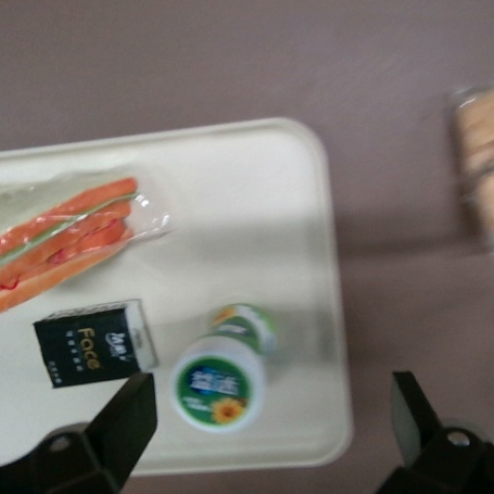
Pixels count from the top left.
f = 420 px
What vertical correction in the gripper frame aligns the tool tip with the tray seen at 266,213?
You'd move 4.9 centimeters up.

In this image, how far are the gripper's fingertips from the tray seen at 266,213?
16.6 centimeters in a straight line.

